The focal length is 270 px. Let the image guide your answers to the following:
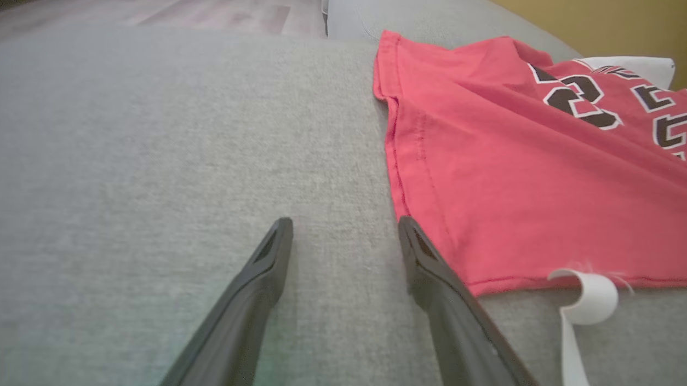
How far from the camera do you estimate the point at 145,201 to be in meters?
0.111

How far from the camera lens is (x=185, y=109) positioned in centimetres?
15.8

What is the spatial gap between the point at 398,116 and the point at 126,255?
151 mm

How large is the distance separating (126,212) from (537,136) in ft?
0.732

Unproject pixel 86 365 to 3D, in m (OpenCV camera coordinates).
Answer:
(-0.075, 0.051, 0.072)

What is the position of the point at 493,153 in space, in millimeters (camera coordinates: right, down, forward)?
(89, -24, 158)

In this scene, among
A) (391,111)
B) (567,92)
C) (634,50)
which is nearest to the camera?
(391,111)

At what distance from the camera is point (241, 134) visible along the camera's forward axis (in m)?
0.146

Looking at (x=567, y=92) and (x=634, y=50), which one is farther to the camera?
(x=634, y=50)

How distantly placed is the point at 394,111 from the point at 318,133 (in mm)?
51

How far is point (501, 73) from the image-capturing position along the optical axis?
0.732ft

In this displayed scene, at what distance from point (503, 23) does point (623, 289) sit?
0.682 meters

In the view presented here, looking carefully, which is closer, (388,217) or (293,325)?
(293,325)

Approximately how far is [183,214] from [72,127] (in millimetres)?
96

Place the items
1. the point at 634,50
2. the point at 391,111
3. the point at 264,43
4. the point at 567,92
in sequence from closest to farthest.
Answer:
the point at 391,111
the point at 567,92
the point at 264,43
the point at 634,50

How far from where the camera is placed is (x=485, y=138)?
0.548 feet

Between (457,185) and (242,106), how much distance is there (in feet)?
0.436

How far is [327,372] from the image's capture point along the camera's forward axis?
0.260ft

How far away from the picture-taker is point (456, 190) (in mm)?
135

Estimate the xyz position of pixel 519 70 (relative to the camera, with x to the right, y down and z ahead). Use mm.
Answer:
(146, -102, 222)

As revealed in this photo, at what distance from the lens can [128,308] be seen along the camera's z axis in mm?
83

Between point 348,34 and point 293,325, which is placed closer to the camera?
point 293,325

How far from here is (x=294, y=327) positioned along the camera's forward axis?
0.086 m
